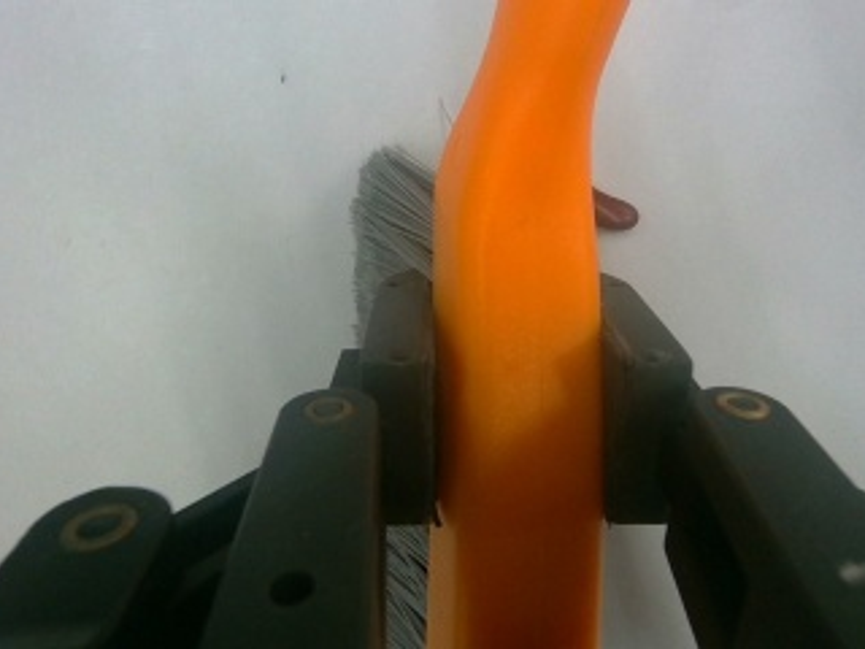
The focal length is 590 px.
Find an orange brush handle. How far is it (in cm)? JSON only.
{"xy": [514, 563], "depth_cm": 8.1}
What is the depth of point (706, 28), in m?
0.13
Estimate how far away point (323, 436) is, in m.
0.07
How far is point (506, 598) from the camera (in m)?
0.08
